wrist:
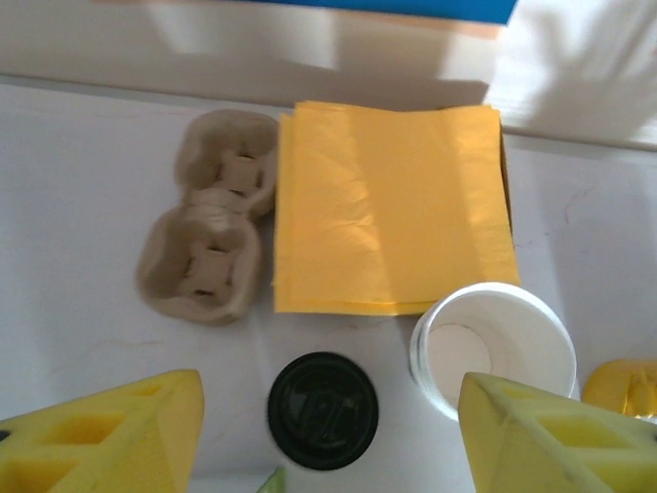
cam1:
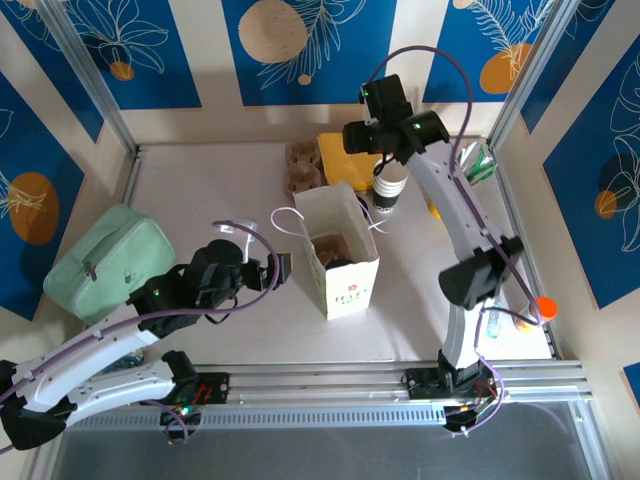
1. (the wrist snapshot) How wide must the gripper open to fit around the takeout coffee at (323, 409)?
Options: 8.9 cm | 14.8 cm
8.9 cm
